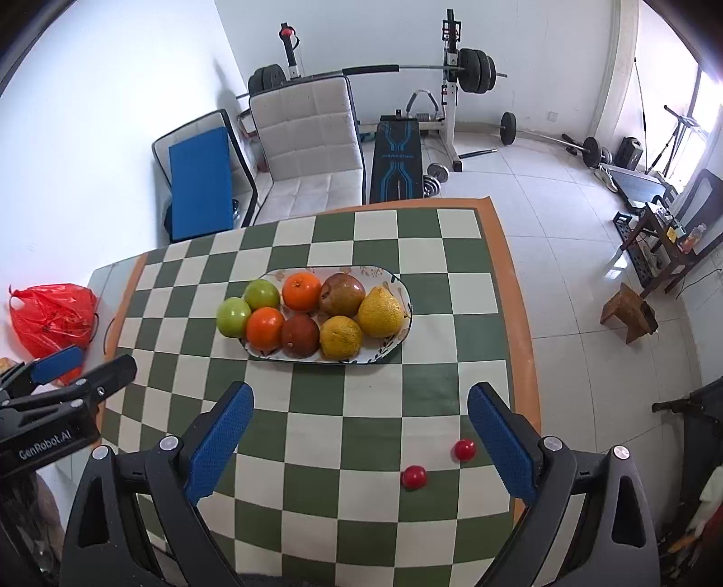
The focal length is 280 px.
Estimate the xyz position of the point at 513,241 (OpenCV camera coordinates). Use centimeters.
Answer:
(84.3, -35.2, 132.2)

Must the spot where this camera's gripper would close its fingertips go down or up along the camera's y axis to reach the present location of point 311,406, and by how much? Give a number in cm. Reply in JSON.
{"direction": "down", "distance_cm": 10.5}

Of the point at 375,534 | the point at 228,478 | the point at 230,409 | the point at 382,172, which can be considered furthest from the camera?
the point at 382,172

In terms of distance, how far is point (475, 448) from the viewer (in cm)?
30.2

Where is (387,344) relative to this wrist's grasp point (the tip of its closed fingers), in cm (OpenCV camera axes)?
(3.8, 1.7, 25.5)

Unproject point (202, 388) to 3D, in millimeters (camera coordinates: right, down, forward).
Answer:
(-264, 139, 404)

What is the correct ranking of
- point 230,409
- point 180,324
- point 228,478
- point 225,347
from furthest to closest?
point 180,324 → point 225,347 → point 228,478 → point 230,409

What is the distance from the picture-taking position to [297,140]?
3.143 feet

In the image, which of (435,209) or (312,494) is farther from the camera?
(435,209)

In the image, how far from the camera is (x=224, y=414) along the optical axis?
0.087 m

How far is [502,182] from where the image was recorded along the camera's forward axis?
155.0 centimetres

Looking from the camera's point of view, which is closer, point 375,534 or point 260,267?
point 375,534

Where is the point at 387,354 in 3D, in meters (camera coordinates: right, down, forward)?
(0.040, 0.069, 0.394)

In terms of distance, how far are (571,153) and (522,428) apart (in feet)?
9.451

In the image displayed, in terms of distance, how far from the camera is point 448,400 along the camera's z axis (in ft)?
1.153

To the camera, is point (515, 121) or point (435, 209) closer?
point (435, 209)

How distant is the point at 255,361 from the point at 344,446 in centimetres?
19.1

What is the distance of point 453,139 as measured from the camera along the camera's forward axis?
1.841 meters

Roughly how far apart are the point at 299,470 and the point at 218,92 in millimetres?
2049

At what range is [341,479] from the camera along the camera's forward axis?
1.053 feet

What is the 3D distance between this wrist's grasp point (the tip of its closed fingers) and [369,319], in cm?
22.9

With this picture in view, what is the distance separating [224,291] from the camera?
0.487m

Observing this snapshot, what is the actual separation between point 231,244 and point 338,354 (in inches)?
14.39

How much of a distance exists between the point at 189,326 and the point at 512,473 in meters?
0.546

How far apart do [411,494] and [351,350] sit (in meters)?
0.212

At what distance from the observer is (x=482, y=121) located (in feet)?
5.845

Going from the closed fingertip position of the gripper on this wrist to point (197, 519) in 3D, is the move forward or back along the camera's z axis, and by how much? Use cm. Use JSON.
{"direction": "back", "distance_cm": 8.6}
